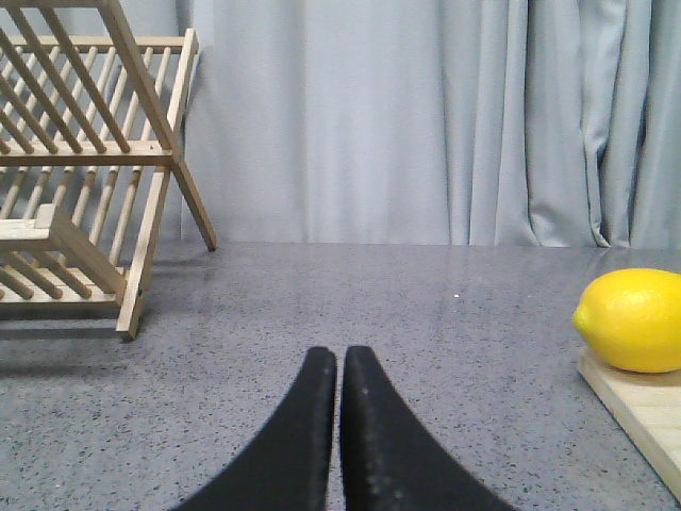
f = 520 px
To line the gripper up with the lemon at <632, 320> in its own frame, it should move 0.17 m to the right and 0.09 m down.
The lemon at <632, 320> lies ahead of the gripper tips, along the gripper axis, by 0.17 m.
